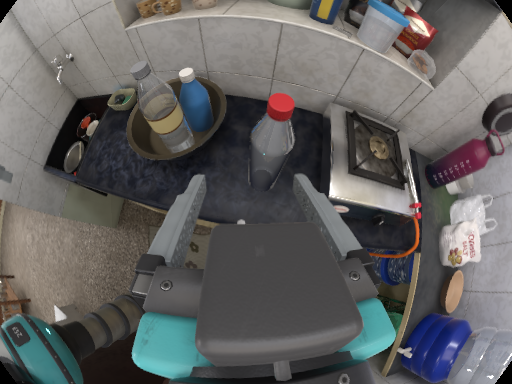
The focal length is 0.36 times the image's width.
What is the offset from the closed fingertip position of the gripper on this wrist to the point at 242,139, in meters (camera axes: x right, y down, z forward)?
(-0.033, -0.142, 0.347)

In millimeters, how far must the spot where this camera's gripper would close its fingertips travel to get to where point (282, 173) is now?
338

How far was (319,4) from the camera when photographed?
0.826ft

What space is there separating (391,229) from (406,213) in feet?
0.32

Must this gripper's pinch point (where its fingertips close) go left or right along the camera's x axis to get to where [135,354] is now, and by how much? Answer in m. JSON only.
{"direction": "left", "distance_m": 0.028}

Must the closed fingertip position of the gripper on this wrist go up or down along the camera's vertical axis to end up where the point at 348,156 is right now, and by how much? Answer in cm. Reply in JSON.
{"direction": "up", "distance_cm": 8.0}

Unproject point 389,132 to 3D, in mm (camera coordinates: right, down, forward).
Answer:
(420, -187, 455)

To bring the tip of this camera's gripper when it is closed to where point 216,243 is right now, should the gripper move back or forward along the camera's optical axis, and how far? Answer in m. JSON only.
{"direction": "back", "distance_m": 0.125}

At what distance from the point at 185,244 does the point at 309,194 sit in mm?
92

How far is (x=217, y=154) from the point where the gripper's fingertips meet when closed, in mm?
359

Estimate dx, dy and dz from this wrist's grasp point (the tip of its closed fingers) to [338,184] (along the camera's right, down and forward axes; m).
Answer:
(0.198, -0.009, 0.233)

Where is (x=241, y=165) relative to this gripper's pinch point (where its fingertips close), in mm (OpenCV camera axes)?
(-34, -63, 325)

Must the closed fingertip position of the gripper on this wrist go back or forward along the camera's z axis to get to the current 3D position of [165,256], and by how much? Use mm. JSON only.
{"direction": "back", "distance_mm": 92}

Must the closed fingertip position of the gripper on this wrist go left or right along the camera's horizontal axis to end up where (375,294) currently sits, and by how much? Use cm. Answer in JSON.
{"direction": "right", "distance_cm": 4.7}

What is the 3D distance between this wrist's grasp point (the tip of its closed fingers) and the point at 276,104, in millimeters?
107

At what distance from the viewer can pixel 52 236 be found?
41.54 inches

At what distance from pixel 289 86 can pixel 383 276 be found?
0.96m

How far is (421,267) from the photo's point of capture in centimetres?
43.8

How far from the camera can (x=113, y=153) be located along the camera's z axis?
484 millimetres

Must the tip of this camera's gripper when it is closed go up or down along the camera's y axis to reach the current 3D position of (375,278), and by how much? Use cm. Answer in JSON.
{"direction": "down", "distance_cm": 4.8}
